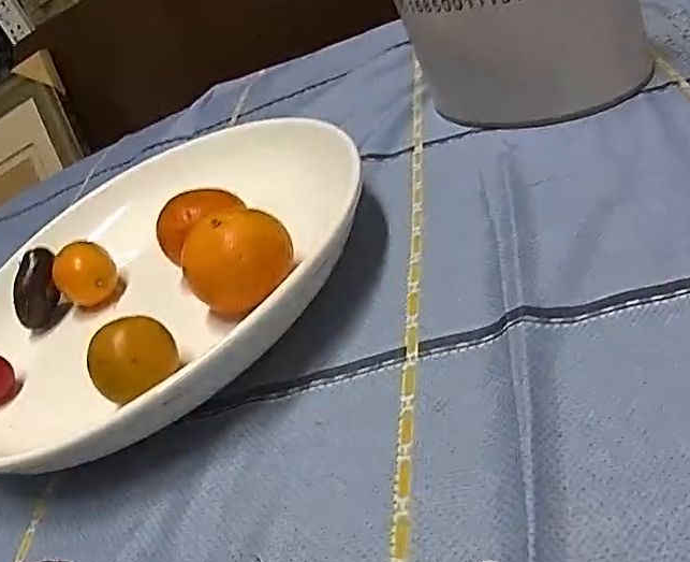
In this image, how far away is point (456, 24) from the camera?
12.65 inches

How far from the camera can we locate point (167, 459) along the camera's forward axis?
237 mm

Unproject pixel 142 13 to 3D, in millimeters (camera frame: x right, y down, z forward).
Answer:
(-344, -491, 1080)

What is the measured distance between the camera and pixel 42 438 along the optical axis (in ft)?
0.88

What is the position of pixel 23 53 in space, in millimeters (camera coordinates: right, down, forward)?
(-601, -468, 1126)

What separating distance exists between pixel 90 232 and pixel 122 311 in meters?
0.10

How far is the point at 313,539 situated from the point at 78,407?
0.486 feet

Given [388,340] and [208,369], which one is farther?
[388,340]

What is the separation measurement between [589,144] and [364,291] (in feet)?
0.44

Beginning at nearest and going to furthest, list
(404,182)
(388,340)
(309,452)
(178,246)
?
(309,452), (388,340), (178,246), (404,182)

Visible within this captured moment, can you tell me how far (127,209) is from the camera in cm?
41.1

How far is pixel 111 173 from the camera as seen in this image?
1.834 feet

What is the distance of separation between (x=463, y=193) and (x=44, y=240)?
0.874 ft

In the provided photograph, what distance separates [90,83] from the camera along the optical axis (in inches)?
44.95

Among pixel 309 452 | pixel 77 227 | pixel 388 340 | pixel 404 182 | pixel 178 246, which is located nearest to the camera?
pixel 309 452

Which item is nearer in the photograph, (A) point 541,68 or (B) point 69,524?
(B) point 69,524

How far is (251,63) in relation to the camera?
111.8 centimetres

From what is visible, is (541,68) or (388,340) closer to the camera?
(388,340)

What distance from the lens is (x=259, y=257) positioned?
262mm

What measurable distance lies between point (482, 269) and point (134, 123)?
106.2 cm

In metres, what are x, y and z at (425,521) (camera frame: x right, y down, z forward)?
(0.024, 0.067, 0.177)

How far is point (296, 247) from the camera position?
1.011 ft

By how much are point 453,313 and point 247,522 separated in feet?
0.35
